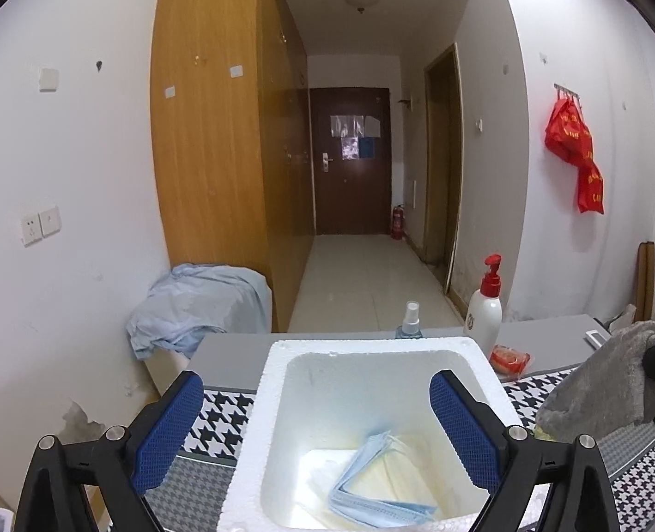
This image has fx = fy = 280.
### Depth of the white foam box @ (267, 436) from the viewer? (Unit: cm)
14.2

### Depth of the spot at pixel (243, 194) from the viewer? (Unit: cm)
127.7

### Depth of the spot at pixel (480, 211) from the viewer? (Unit: cm)
162.8

### Depth of the spot at pixel (180, 401) from the viewer? (Unit: cm)
8.2

### Depth of the spot at pixel (118, 136) from the viewer? (Unit: cm)
90.5

### Depth of the spot at pixel (263, 226) from the viewer? (Unit: cm)
133.1

### how much farther is the spot at pixel (420, 130) compared to the spot at pixel (223, 394)
(Unit: cm)
229.5

